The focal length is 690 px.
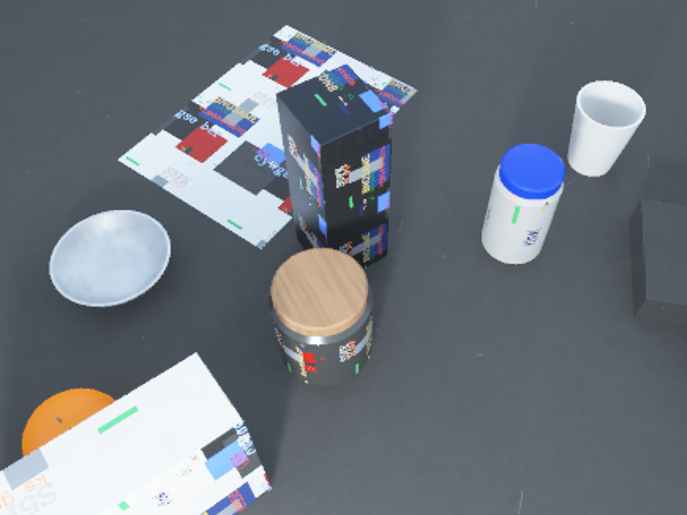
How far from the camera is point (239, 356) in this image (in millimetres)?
663

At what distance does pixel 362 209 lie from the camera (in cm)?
63.0

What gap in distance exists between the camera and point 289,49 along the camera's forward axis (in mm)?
907

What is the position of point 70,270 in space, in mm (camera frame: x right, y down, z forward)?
(-267, 13, 708)

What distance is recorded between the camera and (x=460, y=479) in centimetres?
58.9

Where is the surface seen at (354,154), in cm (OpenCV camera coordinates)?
(1.0, -8.4, 56.4)

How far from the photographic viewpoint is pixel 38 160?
80.9 cm

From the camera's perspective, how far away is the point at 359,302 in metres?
0.566

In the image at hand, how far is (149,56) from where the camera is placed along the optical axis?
0.905 meters

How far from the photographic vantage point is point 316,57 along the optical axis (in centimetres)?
89.7

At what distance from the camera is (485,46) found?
90.4cm
